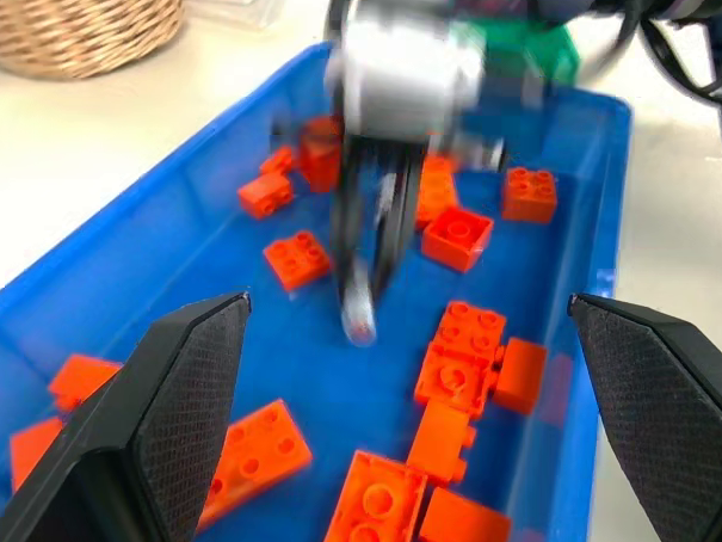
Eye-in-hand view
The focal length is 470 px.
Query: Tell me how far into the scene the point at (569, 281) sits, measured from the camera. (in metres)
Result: Roughly 0.239 metres
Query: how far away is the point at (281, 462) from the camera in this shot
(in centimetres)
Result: Roughly 18.6 centimetres
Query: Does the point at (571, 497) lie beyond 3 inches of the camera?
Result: Yes
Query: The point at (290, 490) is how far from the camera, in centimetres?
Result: Roughly 18.8 centimetres
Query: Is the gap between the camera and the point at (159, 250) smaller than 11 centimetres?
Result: No
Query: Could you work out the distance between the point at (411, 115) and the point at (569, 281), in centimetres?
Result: Roughly 12.9 centimetres
